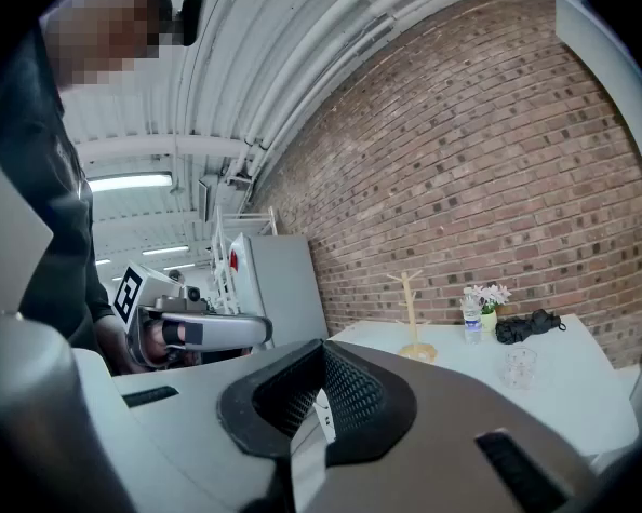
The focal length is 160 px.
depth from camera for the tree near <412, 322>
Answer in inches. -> It's roughly 21.5 in from the lens.
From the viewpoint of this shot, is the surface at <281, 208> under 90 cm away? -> No
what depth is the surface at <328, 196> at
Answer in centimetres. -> Estimated at 125.7 cm.
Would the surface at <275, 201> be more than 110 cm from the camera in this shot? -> Yes
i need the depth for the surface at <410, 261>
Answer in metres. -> Looks like 0.828 m.
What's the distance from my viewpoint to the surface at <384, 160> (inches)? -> Looks like 33.9 in.
